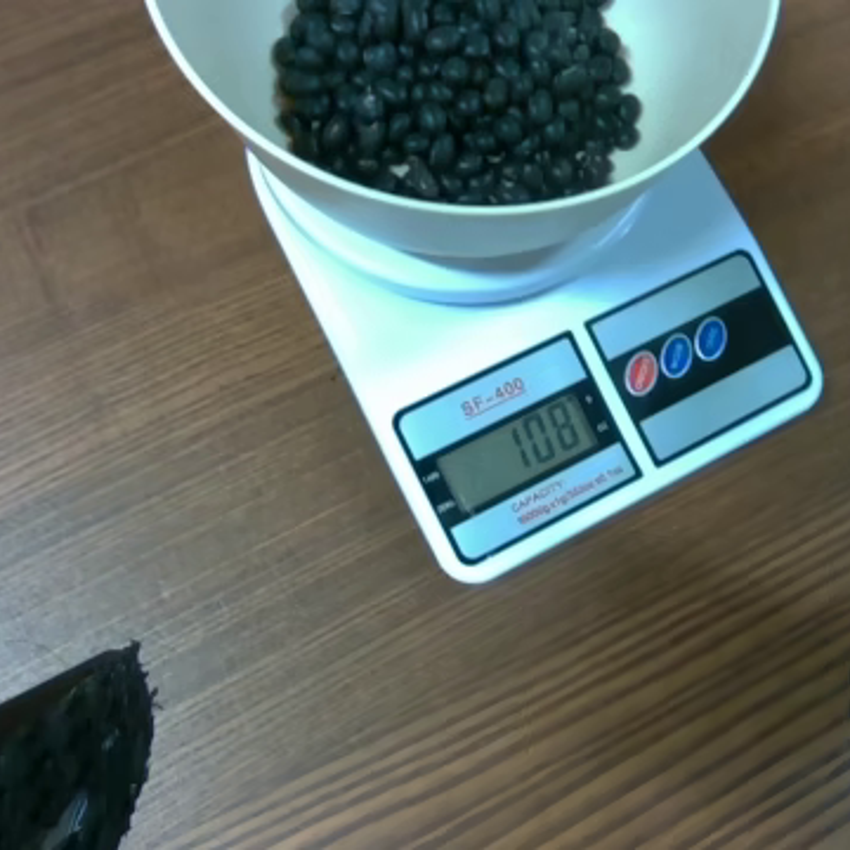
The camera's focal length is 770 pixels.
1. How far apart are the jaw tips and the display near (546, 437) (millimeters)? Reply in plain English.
The gap from the gripper tips to the display near (546, 437) is around 162 mm.
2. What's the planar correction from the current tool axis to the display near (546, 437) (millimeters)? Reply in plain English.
To line the gripper up with the display near (546, 437) in its own frame, it should move 7 mm right and 43 mm down.
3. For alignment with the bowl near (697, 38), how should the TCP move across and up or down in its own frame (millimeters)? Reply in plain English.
Before approaching the bowl near (697, 38), the arm must first move 54 mm right and 76 mm up.
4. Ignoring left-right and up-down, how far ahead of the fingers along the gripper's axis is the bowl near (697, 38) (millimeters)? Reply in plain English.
Depth-wise, along the approach, the bowl near (697, 38) lies in front of the fingers by 194 mm.
